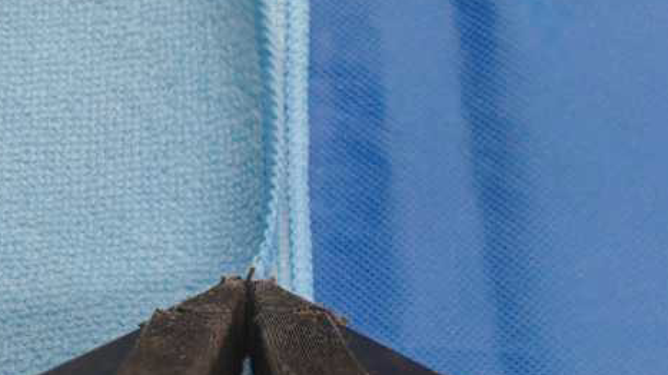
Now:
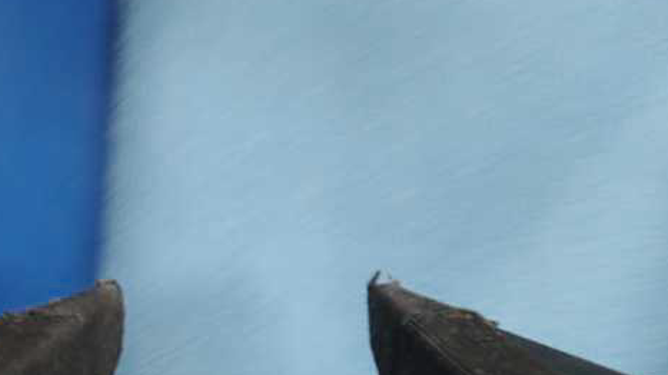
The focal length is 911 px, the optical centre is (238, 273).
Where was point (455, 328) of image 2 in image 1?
on the gripper
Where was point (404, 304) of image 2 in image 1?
on the gripper
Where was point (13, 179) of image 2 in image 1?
out of view
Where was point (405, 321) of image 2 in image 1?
on the gripper
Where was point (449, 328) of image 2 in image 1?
on the gripper
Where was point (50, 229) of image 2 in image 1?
out of view
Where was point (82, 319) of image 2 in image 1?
on the gripper
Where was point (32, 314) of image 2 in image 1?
on the gripper
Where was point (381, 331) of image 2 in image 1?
on the gripper
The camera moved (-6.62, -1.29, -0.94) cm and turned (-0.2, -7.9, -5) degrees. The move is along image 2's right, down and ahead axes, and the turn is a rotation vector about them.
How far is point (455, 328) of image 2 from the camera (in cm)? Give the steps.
In image 1: it moves with the camera, so can't triangulate
Estimated depth ≈ 13.1 cm
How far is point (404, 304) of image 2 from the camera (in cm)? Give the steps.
In image 1: it moves with the camera, so can't triangulate
Estimated depth ≈ 14.5 cm
